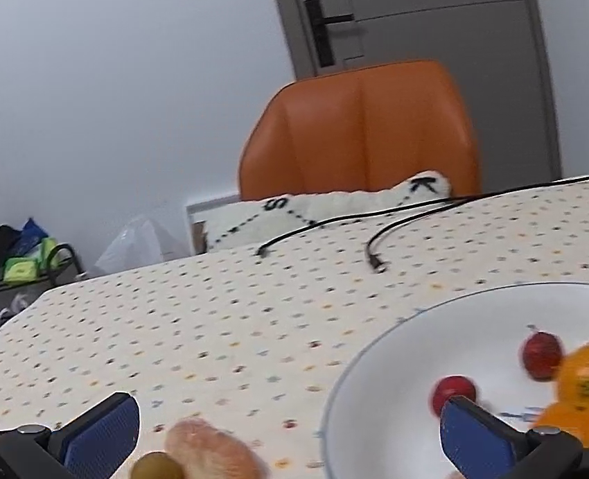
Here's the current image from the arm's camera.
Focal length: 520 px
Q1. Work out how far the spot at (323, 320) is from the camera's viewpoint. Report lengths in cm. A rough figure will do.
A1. 40 cm.

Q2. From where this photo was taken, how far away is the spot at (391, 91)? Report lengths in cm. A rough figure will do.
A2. 94 cm.

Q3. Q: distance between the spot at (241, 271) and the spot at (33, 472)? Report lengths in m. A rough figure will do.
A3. 0.47 m.

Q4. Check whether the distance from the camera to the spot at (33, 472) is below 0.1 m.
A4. Yes.

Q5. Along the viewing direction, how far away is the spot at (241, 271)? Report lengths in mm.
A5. 537 mm.

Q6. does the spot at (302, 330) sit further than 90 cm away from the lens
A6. No.

